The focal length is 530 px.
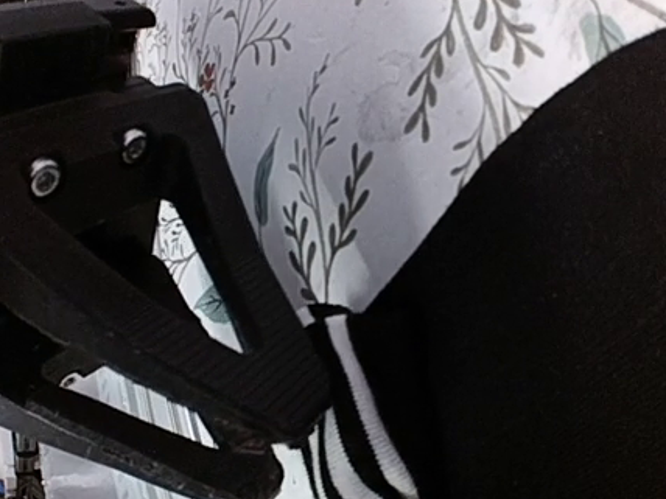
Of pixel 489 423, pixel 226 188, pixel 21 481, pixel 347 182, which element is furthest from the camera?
pixel 21 481

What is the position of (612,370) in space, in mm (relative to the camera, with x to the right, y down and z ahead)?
(39, 17, 65)

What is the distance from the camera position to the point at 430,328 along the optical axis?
0.315 feet

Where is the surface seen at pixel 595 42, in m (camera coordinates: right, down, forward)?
(0.043, -0.036, 0.077)

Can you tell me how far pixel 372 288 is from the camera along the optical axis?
0.115 m

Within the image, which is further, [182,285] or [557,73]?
[182,285]

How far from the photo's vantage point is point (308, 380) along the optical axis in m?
0.088

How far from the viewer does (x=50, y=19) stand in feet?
0.302

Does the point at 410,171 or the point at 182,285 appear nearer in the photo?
the point at 410,171

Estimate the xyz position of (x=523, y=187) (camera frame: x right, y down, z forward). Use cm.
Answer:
(3.1, -1.0, 8.1)

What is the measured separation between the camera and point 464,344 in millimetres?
89

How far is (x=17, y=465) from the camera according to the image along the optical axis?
0.736 m

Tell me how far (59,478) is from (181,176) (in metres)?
0.477

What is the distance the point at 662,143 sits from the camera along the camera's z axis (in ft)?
0.202

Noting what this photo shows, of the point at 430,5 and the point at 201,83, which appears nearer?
the point at 430,5

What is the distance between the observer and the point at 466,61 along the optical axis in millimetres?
100

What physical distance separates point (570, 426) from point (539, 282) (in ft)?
0.075

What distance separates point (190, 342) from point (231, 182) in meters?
0.037

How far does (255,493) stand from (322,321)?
39 mm

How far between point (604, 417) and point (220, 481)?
0.075 m

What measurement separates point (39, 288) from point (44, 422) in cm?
4.5

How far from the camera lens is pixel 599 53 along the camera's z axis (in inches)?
3.01

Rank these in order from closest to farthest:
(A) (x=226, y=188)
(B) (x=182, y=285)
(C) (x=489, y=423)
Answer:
(C) (x=489, y=423) < (A) (x=226, y=188) < (B) (x=182, y=285)
